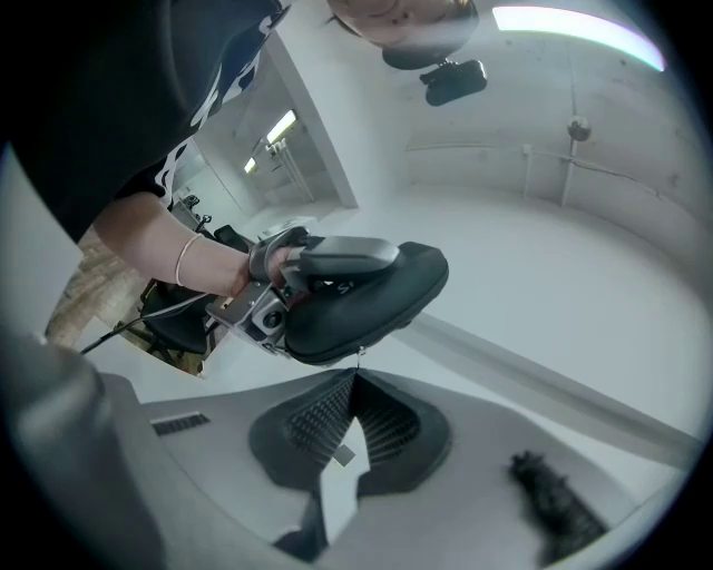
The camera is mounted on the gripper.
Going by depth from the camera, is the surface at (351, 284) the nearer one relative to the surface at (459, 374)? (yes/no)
yes
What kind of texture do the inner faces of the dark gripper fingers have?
They have a grid-like texture of small repeated cells.
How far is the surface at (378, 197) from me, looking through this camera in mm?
roughly 1627 mm
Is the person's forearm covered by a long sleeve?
No, the forearm is bare apart from a thin band around the wrist.
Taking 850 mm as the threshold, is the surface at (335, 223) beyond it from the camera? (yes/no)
yes
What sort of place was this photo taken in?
It was taken indoors, in a room with plain white walls and bright strip lights.
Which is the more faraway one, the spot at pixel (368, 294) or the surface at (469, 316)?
the surface at (469, 316)
